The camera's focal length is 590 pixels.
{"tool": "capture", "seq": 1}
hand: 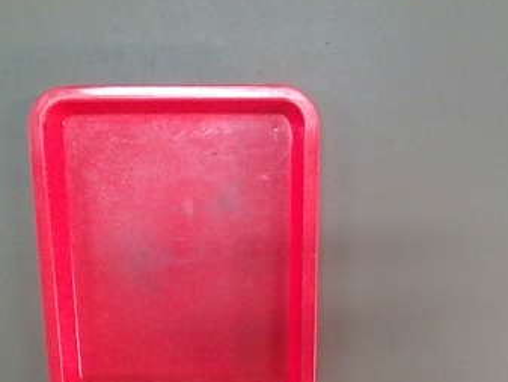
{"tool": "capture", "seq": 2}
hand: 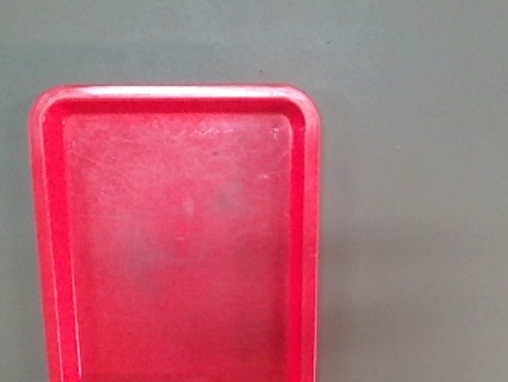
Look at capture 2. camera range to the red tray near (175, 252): 58 centimetres
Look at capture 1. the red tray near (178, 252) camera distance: 58 centimetres
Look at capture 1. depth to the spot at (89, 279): 58 centimetres
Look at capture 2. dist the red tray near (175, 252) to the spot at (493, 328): 34 centimetres
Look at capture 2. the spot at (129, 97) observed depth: 54 centimetres
